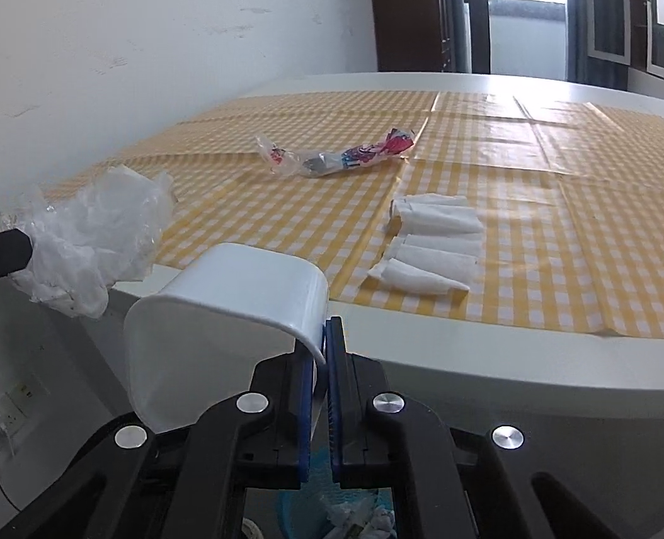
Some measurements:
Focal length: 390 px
At which pixel can you see the blue trash basket, and how far away, in m? (351, 536), 0.634 m
Any yellow checked tablecloth in view? Yes.
Point to a white wall, then give the depth in m. (67, 26), 0.528 m
Please verify whether the lens is less than 0.6 m from point (77, 439). No.
